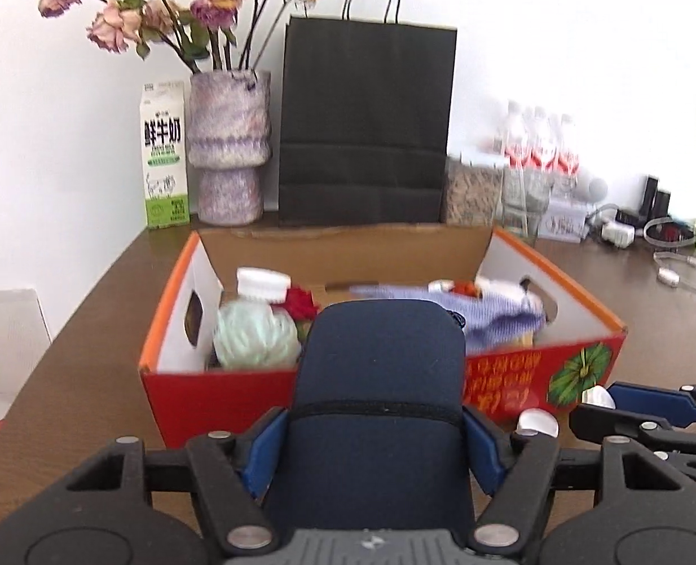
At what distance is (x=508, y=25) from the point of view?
24.93 inches

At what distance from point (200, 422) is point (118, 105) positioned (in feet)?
2.168

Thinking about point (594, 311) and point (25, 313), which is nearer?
point (594, 311)

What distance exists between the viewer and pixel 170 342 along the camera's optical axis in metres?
0.251

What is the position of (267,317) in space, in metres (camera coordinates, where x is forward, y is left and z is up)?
(0.294, 0.057, -0.024)

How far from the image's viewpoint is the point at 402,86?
0.579m

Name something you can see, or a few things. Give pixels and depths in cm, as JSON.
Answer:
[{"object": "white wall", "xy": [603, 46], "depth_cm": 65.1}]

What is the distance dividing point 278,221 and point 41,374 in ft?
1.381

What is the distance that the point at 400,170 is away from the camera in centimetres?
63.2

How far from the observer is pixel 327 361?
0.152 metres

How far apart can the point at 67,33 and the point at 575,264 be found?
0.972 meters

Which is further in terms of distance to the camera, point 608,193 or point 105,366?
point 608,193

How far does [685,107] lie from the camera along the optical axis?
27.99 inches

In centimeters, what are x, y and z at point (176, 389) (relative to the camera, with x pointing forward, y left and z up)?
(20.9, 9.3, -5.6)

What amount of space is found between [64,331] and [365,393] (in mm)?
371

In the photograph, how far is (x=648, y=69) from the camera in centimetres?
67.1

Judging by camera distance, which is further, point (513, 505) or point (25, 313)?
point (25, 313)

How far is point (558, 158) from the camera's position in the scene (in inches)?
28.07
